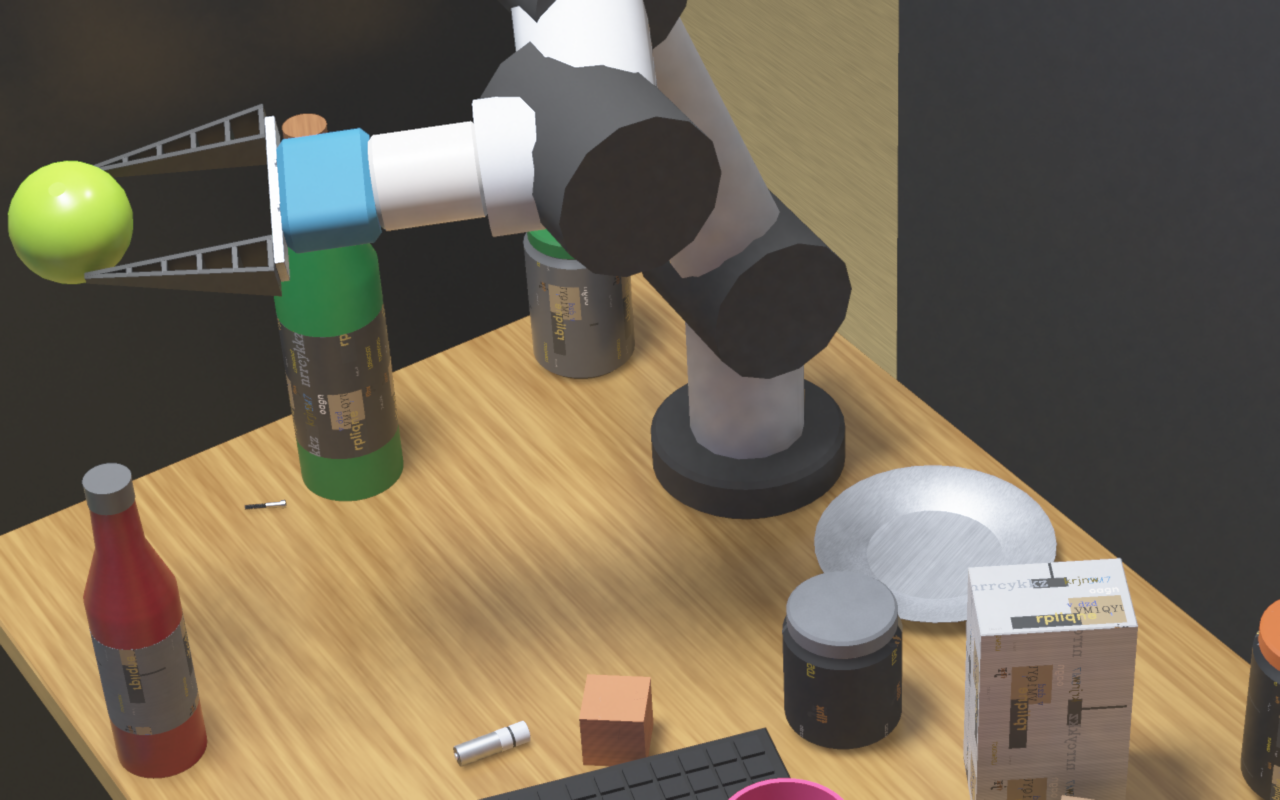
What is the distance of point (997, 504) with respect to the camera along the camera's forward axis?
209.2cm

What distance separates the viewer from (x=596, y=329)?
221.7 cm

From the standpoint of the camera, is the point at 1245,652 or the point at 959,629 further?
the point at 1245,652

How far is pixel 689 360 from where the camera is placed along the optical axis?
6.873 feet

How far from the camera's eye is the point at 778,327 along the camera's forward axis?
6.629ft

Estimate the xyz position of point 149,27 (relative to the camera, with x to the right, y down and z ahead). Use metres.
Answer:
(-0.382, -0.290, 2.283)

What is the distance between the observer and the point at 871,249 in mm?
4017

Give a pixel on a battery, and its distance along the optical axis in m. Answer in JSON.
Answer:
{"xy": [491, 743], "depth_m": 1.923}

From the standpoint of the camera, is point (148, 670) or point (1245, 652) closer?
point (148, 670)

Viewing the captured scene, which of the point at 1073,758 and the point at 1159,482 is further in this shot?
the point at 1159,482

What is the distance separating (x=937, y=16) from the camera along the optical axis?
2.349m

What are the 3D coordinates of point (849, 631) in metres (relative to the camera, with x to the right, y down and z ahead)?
(0.133, 0.148, 1.867)

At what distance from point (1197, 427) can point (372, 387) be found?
0.640 m

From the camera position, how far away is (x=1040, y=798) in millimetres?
1845

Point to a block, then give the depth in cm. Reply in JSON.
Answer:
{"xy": [615, 719], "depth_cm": 189.3}

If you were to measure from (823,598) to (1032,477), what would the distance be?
63.7 cm

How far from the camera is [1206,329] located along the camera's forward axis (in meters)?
2.195

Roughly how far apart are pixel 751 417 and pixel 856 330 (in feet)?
5.910

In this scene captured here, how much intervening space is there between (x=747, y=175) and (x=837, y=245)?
2.068 meters
